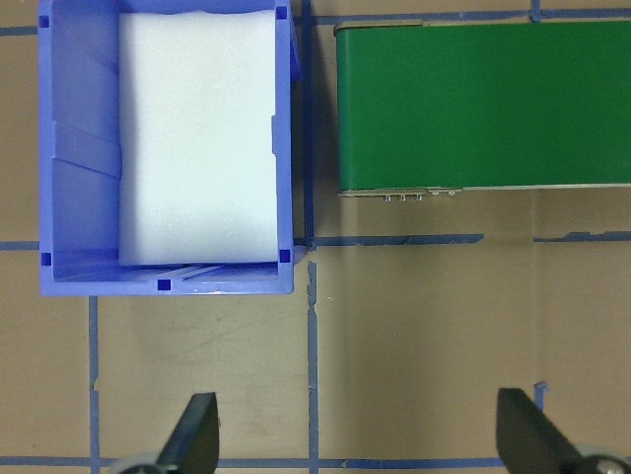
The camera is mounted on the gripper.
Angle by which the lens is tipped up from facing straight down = 3 deg
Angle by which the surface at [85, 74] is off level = 87 deg
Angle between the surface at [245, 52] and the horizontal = 1 deg
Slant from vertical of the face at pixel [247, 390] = 90 deg
